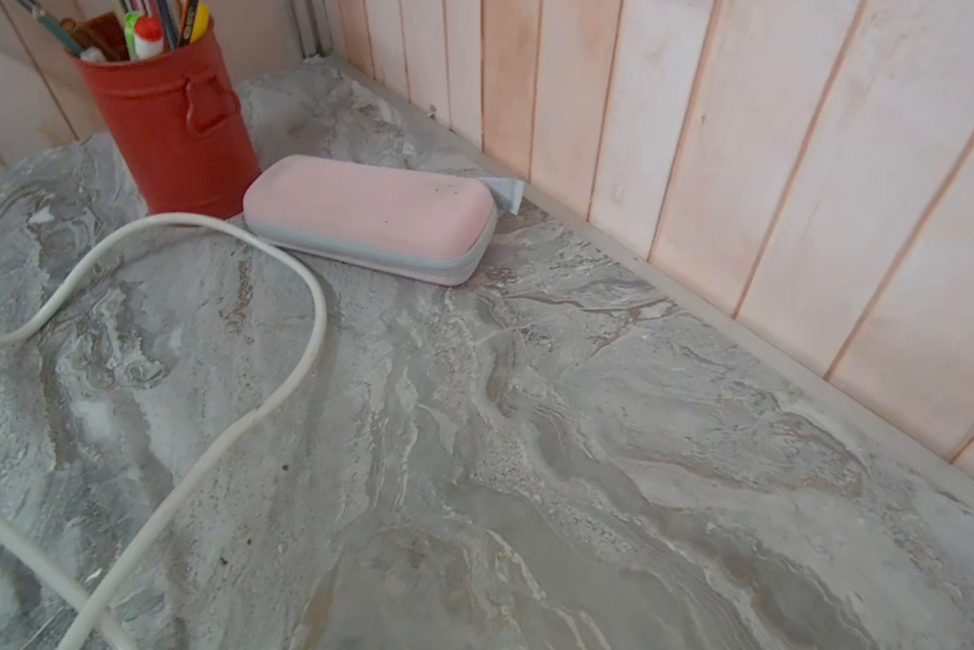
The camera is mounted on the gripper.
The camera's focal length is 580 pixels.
The width across the pink case at pixel (412,222) works out to 6.9 cm.
The maximum extent of the pink case at pixel (412,222) is roughly 17.4 cm.
